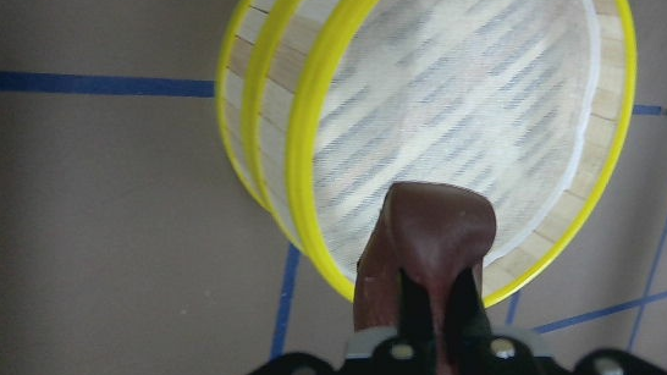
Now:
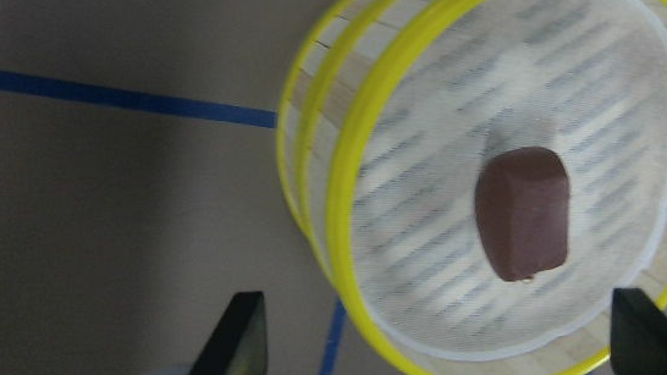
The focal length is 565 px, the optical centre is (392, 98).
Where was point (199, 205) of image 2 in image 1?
[144, 179]
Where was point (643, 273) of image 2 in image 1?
[566, 192]
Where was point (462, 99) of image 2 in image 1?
[402, 52]
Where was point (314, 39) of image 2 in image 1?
[249, 5]
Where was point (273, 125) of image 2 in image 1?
[212, 94]
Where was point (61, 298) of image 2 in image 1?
[8, 288]
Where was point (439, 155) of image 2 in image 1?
[384, 107]
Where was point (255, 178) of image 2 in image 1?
[198, 146]
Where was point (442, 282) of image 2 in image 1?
hidden
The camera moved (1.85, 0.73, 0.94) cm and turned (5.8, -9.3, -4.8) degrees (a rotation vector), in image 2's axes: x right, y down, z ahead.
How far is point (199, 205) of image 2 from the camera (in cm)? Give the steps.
Match in image 1: (144, 179)
Lens distortion: small
Corrected for the turn = (144, 179) rotated by (-5.8, 9.3, 4.8) degrees = (236, 216)
Disparity in x = 236 - 199 = 37 px
Pixels from centre = 236 - 392 = -156 px
Depth = (focal length * move right - pixels from centre * move ahead) / disparity = (565 * 1.85 - (-156) * 0.94) / 37 = (1045.25 - (-146.64)) / 37 = 1191.89 / 37 = 32.2 cm
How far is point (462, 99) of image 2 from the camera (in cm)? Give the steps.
Match in image 1: (402, 52)
Lens distortion: small
Corrected for the turn = (402, 52) rotated by (-5.8, 9.3, 4.8) degrees = (496, 114)
Disparity in x = 496 - 462 = 34 px
Pixels from centre = 496 - 392 = 104 px
Depth = (focal length * move right - pixels from centre * move ahead) / disparity = (565 * 1.85 - 104 * 0.94) / 34 = (1045.25 - 97.76) / 34 = 947.49 / 34 = 27.9 cm
